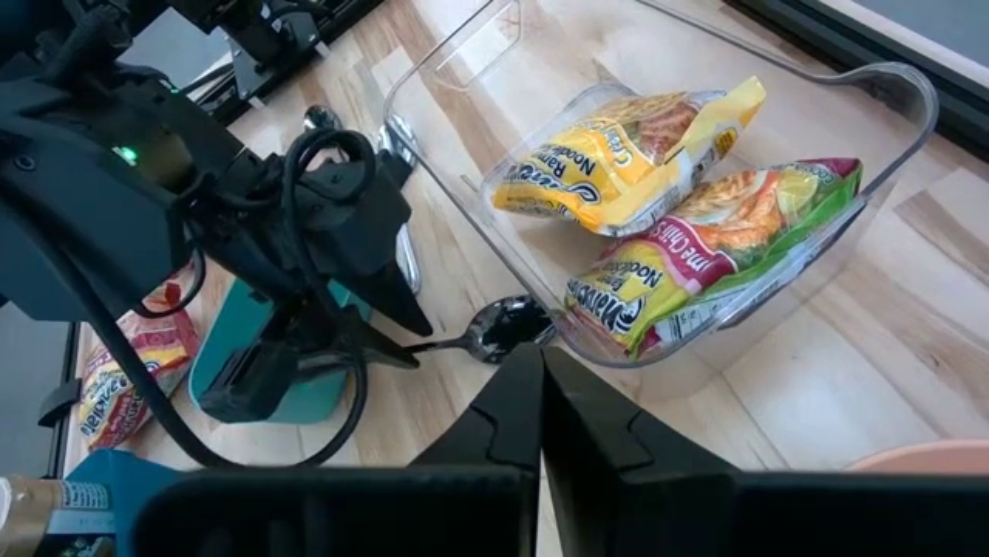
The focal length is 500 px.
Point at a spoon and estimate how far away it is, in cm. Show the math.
Location: (513, 322)
Edge pixels: (473, 320), (491, 362)
Apparent size = √((491 − 473)² + (362 − 320)²) = 46 px
Real size ≈ 3.0 cm
Distance = focal length × real size / apparent size = 500 × 3.0 / 46 = 32.6 cm
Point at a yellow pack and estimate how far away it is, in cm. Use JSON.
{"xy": [620, 167], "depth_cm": 25.3}
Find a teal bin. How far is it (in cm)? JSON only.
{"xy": [311, 399], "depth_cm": 34.9}
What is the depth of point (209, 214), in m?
0.233
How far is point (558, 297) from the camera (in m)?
0.333
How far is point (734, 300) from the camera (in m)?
0.187
